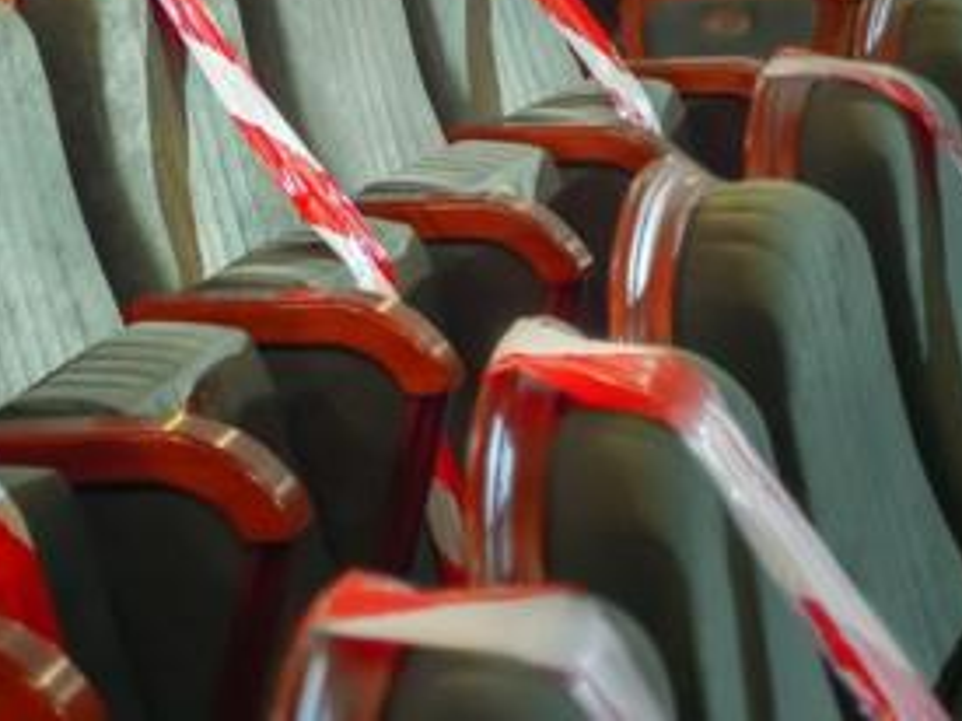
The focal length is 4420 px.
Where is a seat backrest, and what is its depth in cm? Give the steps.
Location: (827, 397)
Endpoints: (729, 187), (946, 663)
Span in pixels = sqrt((946 - 729)^2 + (663 - 187)^2) = 523 px
Actual span ≈ 52.5 cm
Distance from the camera = focal length * actual span / span in pixels = 4420 * 52.5 / 523 = 443.7 cm
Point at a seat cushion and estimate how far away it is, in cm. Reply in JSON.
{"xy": [134, 372], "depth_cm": 496.5}
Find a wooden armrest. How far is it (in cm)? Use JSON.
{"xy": [162, 463], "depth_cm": 478.5}
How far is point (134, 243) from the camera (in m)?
5.534
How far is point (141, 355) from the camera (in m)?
5.037
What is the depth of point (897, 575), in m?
4.518
